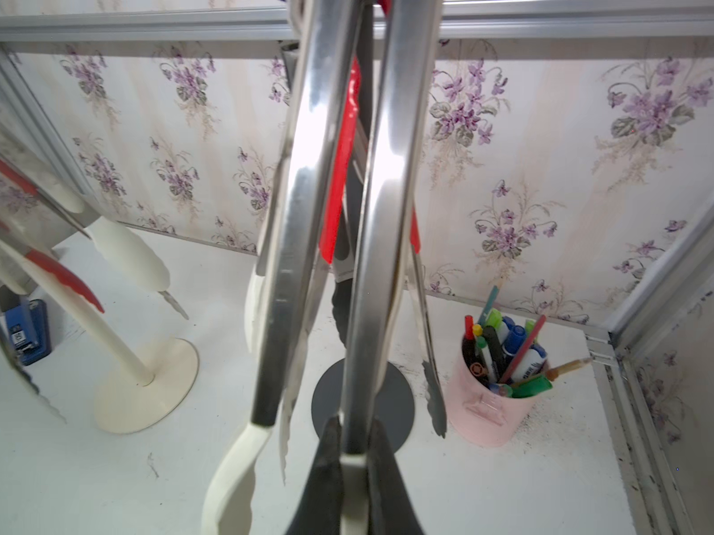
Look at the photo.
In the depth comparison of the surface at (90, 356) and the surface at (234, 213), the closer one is the surface at (90, 356).
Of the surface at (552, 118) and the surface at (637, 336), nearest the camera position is the surface at (552, 118).
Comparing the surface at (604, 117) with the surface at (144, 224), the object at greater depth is the surface at (144, 224).
